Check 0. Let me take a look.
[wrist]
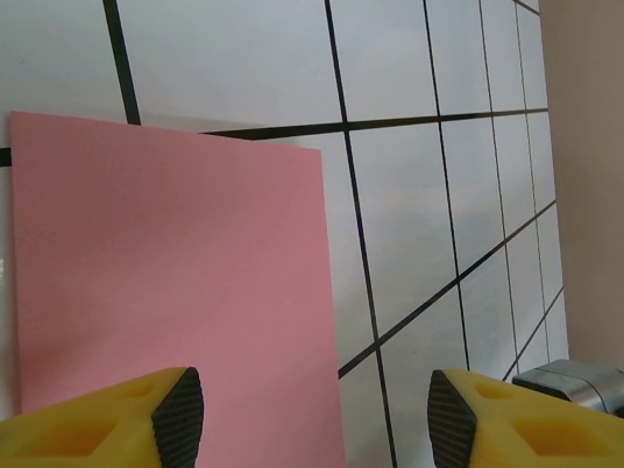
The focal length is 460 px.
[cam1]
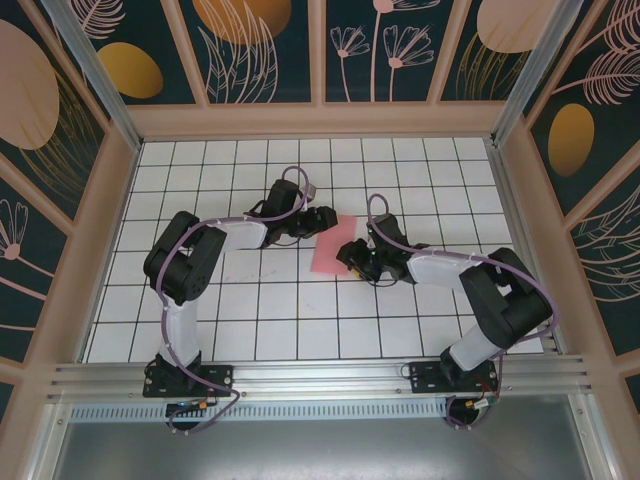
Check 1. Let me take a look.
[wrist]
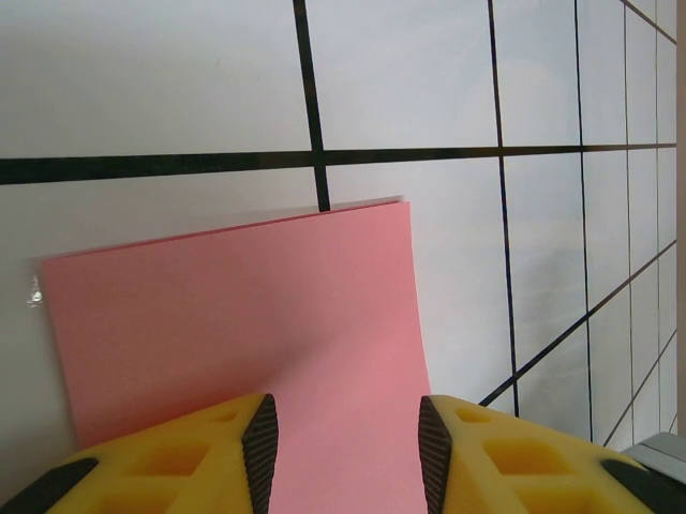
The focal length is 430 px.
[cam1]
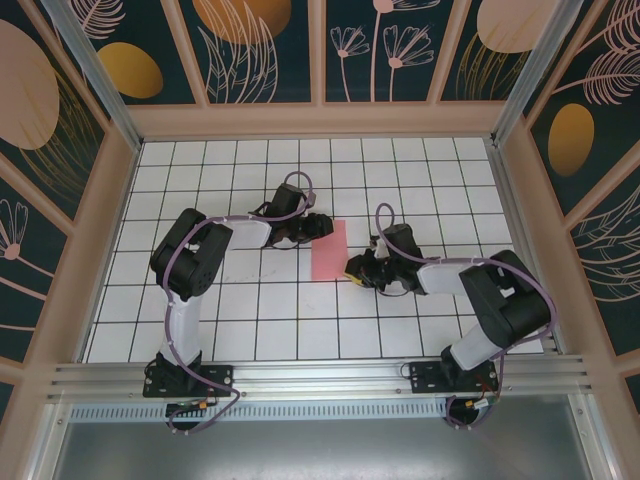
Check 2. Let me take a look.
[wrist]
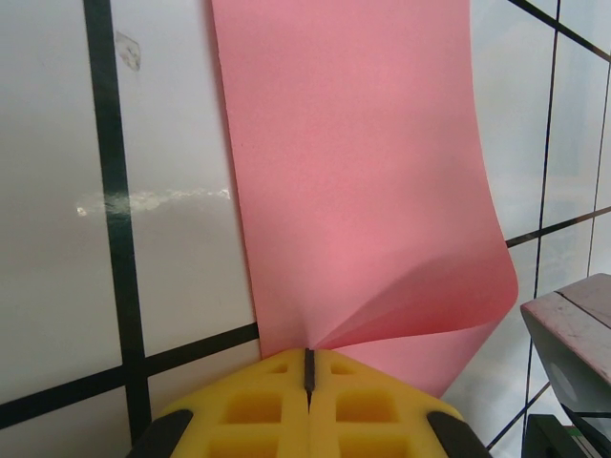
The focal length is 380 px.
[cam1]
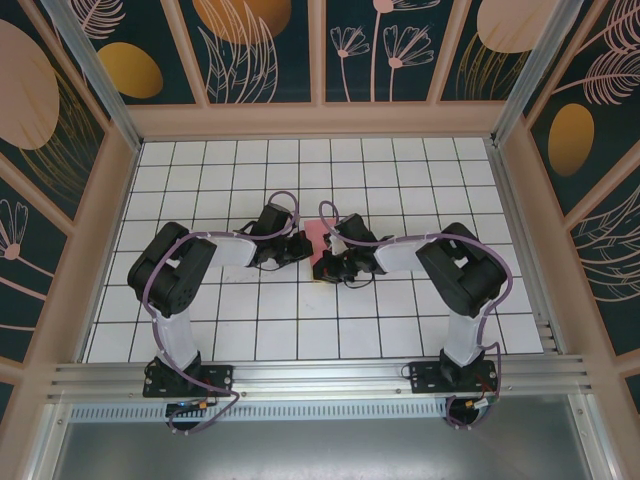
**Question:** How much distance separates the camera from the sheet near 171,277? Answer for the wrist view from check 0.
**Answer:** Maybe 13.1 cm.

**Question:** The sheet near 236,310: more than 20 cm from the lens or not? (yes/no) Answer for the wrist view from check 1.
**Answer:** no

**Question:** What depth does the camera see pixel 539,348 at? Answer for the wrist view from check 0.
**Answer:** 44.1 cm, roughly.

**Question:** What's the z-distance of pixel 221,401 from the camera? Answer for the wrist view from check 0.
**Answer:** 14.4 cm or so.

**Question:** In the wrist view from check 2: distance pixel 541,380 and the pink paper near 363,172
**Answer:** Around 20.5 cm, point to point.

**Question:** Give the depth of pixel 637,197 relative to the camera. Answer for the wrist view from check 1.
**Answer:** Roughly 33.3 cm from the viewpoint.

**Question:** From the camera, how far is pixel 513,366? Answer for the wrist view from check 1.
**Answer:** Looks like 18.9 cm.

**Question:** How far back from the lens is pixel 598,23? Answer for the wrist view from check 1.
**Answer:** Close to 25.9 cm.

